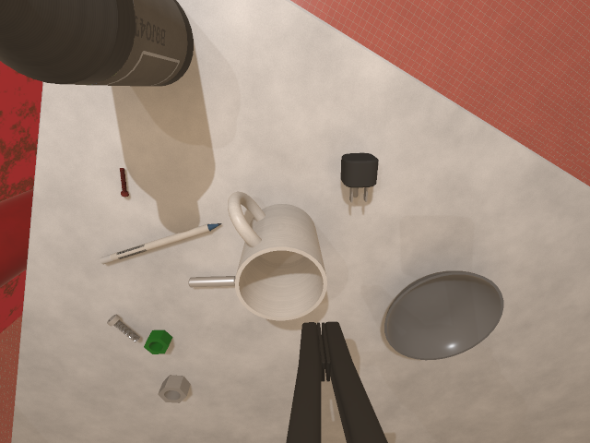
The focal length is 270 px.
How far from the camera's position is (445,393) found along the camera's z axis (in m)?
0.406

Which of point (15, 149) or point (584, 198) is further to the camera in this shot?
point (15, 149)

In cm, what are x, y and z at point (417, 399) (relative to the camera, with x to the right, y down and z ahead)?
(18.4, 26.7, 40.9)

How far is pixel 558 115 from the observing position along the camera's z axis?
0.861 meters

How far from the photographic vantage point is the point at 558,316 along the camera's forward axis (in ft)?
1.126

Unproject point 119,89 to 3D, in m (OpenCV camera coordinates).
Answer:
(-0.140, -0.105, 0.217)

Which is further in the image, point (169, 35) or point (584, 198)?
point (584, 198)

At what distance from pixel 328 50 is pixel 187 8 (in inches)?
4.18

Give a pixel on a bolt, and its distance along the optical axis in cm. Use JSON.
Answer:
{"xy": [123, 183], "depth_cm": 24.5}

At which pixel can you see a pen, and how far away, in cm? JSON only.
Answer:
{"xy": [159, 243], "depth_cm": 27.0}

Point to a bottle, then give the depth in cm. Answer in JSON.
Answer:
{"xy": [97, 41], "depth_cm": 11.2}

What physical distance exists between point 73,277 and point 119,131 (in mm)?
175

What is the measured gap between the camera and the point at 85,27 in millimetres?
107

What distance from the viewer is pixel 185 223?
10.63 inches

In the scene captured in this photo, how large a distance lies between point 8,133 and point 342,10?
2.702ft

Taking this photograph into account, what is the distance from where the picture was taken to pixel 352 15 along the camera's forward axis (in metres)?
0.730

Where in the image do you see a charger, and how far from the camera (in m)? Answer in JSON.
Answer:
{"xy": [359, 173], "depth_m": 0.220}

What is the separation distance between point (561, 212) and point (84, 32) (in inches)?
15.78

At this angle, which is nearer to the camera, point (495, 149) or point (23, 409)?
point (495, 149)

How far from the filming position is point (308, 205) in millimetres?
266

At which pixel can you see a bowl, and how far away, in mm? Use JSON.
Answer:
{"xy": [442, 315], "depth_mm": 330}

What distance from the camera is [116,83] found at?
15.1 cm

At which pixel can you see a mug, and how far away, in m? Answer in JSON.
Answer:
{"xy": [277, 272], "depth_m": 0.275}
